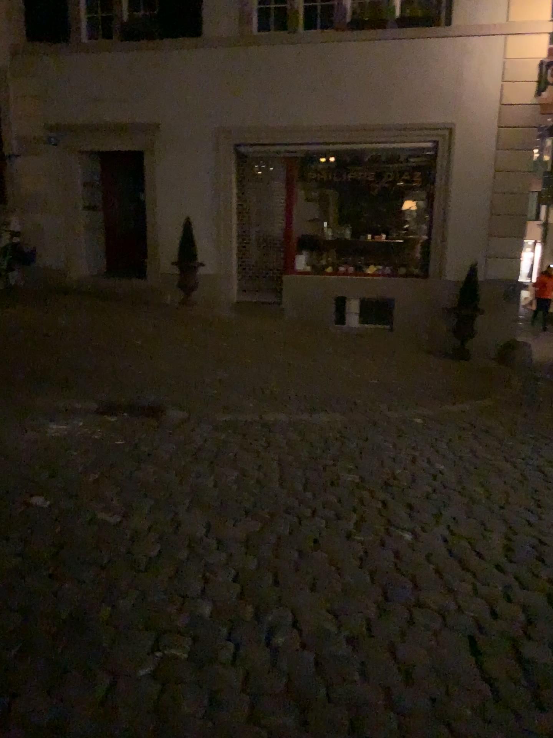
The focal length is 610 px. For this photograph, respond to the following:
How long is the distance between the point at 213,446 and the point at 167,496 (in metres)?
0.93

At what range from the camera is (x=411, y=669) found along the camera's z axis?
2100 millimetres

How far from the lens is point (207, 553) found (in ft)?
9.06

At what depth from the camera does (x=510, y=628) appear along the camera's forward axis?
2.40 metres

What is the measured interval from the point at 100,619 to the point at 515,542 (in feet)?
6.97

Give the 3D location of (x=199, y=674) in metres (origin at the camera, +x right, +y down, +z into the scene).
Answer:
(-0.25, 1.01, 1.96)

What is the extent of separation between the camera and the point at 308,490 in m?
3.64

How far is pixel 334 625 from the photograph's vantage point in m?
2.30

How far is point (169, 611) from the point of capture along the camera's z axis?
229 centimetres

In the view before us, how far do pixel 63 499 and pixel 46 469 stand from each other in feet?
1.47

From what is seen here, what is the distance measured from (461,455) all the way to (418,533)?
1550mm

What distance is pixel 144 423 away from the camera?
15.2 feet

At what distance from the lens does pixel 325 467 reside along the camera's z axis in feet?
13.4

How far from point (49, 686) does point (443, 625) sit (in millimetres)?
1439

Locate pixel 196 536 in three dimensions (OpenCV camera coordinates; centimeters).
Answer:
(-38, 84, 292)

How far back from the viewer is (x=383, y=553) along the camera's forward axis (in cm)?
291

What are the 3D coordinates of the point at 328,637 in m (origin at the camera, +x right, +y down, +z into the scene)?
(0.19, 1.01, 2.22)
